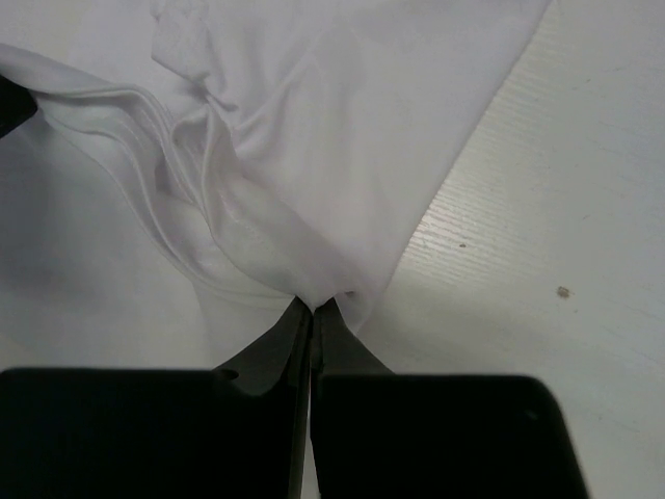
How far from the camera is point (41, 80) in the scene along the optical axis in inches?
5.79

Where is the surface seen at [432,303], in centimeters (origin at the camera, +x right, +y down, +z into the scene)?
(5.2, 2.4, 21.0)

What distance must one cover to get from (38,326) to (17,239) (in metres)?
0.05

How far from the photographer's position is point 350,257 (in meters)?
0.21

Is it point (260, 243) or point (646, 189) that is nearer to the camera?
point (260, 243)

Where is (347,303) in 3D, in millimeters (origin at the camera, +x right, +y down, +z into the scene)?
(8, 25, 214)

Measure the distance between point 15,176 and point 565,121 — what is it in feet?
1.00

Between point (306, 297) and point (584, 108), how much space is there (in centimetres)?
17.5

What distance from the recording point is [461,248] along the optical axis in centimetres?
20.9

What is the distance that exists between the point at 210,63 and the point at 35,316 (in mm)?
175

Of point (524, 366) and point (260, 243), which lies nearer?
point (260, 243)

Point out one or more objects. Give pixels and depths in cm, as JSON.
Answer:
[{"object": "white cloth", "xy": [312, 135], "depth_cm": 21.7}]

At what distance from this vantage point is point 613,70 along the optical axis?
7.91 inches

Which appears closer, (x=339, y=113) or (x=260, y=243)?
(x=260, y=243)

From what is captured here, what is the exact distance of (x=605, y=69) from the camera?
201mm

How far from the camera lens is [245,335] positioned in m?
0.22

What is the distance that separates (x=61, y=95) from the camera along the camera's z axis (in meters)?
0.15

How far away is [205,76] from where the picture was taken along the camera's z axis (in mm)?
205
